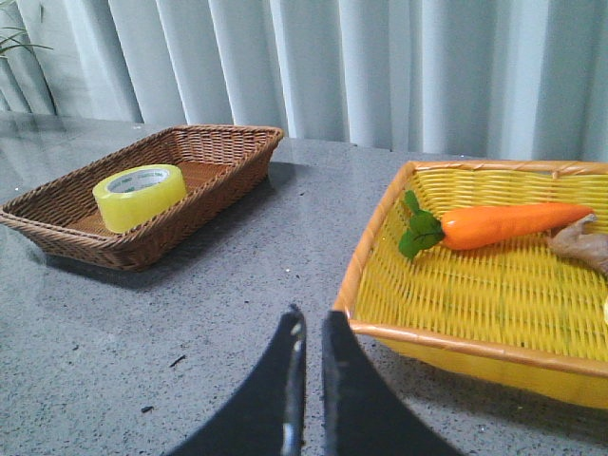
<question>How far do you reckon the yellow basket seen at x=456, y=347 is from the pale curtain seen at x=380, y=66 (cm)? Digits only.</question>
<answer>56.5</answer>
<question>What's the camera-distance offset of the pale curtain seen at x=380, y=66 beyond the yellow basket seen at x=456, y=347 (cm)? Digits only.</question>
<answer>46.6</answer>
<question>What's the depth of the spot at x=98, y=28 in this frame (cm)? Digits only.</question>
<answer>100.5</answer>
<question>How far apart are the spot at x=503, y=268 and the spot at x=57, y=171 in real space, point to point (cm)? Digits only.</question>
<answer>78.2</answer>
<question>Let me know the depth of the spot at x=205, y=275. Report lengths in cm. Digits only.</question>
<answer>50.2</answer>
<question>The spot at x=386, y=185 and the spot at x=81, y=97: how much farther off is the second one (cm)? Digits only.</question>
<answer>53.1</answer>
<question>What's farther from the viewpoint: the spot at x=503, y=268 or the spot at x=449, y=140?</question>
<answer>spot at x=449, y=140</answer>
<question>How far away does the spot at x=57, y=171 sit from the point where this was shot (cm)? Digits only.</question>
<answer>86.2</answer>
